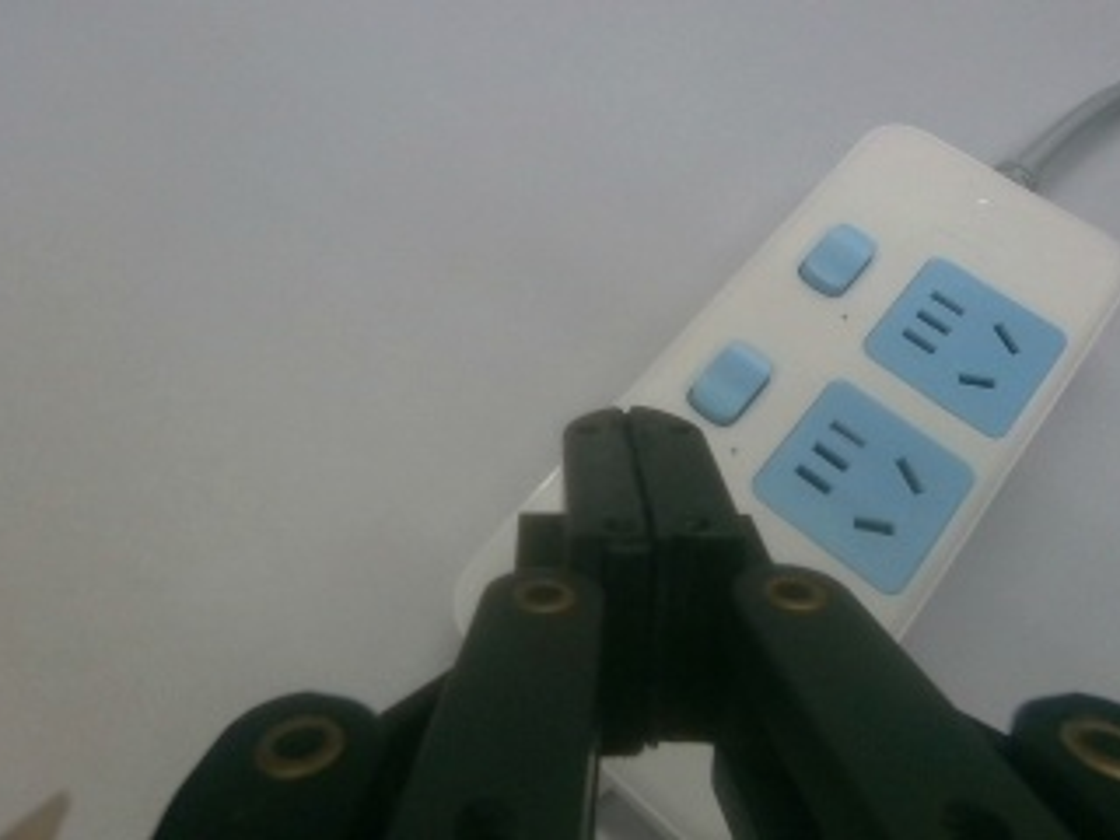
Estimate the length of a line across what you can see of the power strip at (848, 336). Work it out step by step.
Physical size: about 6.9 cm
Endpoints: (743, 268), (1021, 450)
Size in the image = sqrt((1021 - 743)^2 + (450 - 268)^2) = 332 px
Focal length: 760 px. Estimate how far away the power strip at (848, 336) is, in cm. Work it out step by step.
Depth = focal length * physical size / size in the image = 760 * 6.9 / 332 = 15.8 cm
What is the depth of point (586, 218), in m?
0.215
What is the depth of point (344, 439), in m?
0.187
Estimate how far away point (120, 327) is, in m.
0.199
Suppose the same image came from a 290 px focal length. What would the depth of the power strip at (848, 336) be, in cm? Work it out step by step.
Depth = focal length * physical size / size in the image = 290 * 6.9 / 332 = 6.0 cm
